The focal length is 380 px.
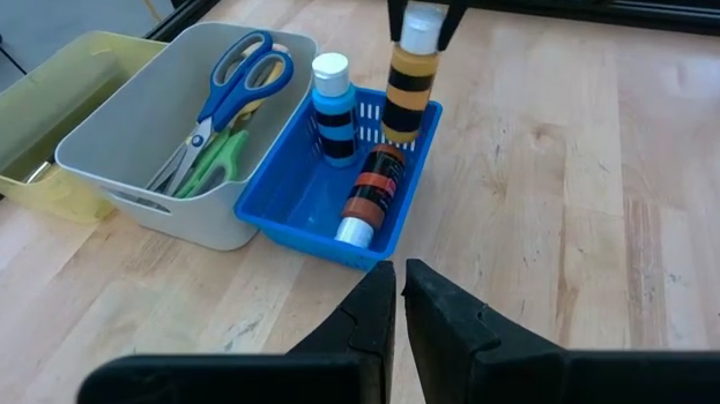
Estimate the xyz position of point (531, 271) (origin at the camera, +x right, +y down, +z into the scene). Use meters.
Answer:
(0.128, 0.053, 0.278)

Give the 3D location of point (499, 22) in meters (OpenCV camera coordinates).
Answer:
(0.179, -0.230, 0.479)

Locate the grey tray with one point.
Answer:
(110, 172)

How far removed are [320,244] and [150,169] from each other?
205mm

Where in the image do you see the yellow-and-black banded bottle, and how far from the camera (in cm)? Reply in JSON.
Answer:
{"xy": [408, 90], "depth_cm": 26.9}

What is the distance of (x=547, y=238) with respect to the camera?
294mm

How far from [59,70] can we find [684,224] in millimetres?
582

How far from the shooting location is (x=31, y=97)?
0.352 meters

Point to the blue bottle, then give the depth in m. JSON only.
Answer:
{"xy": [329, 109], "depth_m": 0.292}

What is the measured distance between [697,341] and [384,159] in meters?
0.247

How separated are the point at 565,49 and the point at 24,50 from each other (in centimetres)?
267.8

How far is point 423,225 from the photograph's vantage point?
30.8 centimetres

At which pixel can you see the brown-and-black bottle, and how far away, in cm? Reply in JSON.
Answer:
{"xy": [371, 195], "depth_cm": 28.5}

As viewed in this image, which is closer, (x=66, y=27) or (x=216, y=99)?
(x=216, y=99)

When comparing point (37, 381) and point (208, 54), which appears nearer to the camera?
point (37, 381)

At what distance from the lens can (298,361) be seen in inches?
1.36

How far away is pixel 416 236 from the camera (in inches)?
11.89

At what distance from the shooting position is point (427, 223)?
0.308 metres

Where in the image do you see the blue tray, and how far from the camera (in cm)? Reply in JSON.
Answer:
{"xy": [290, 210], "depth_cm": 31.8}

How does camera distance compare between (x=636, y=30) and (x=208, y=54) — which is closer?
(x=208, y=54)

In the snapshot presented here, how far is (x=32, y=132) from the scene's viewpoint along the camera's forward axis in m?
0.356

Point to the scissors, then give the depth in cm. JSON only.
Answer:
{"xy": [225, 97], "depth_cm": 32.7}

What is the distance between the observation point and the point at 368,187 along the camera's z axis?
0.289 metres
